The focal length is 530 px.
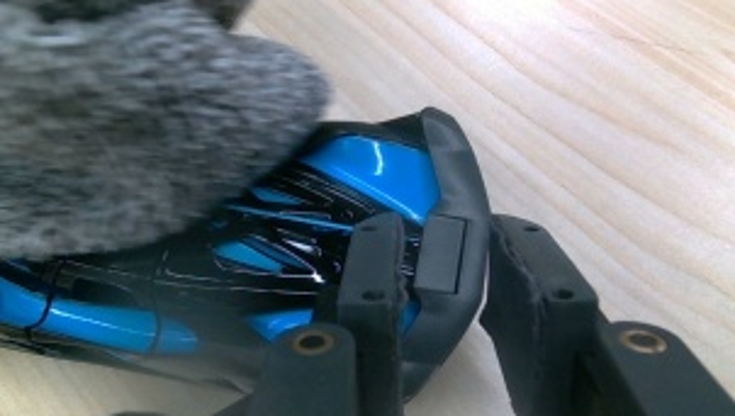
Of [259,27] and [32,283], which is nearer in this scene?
[32,283]

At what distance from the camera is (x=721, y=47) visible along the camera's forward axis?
17.4cm

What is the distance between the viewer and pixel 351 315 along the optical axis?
7.2 cm

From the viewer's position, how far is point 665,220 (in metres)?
0.144

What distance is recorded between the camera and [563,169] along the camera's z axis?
0.504 feet

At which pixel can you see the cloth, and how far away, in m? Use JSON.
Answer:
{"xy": [66, 93], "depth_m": 0.092}

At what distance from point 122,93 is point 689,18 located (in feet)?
0.605

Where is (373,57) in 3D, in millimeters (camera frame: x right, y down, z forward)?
(2, -50, 177)

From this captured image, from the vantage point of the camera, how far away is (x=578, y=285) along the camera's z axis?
74 mm

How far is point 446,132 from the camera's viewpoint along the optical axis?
0.117 m

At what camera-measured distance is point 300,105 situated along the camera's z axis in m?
0.092

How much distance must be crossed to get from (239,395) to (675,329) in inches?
4.22

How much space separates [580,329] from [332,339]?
34 mm

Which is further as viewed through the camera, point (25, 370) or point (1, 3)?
point (25, 370)

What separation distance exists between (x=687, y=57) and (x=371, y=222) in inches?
5.68

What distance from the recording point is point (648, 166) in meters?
0.153

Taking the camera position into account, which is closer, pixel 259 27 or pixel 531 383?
pixel 531 383

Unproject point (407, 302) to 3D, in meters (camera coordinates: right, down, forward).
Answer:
(0.007, 0.017, 0.092)
